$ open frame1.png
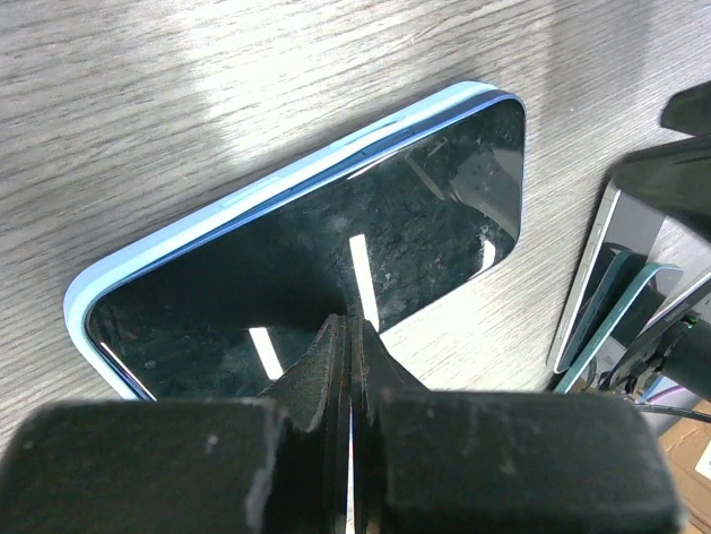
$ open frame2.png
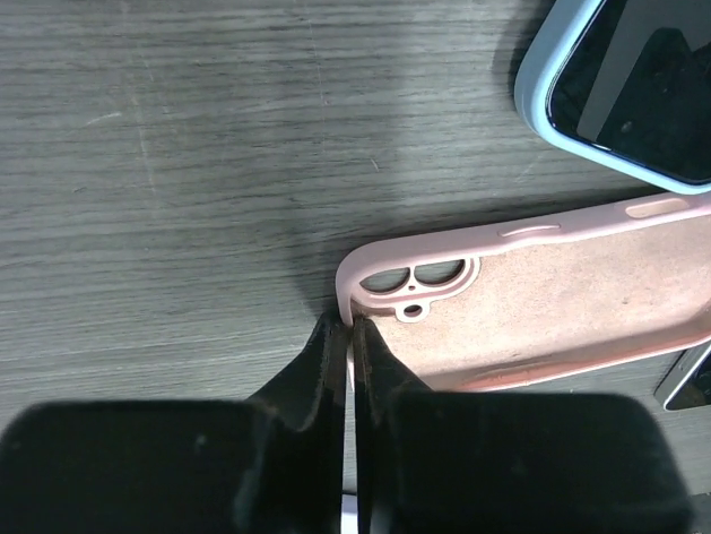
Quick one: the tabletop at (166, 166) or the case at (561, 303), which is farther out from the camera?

the case

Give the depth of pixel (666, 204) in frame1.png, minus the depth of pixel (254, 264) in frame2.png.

0.021 metres

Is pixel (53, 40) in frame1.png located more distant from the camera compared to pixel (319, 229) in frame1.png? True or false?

false

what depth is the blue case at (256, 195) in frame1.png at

around 0.121 metres

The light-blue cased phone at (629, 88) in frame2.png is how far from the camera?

around 0.101 metres

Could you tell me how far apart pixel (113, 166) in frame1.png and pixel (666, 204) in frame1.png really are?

around 0.173 metres

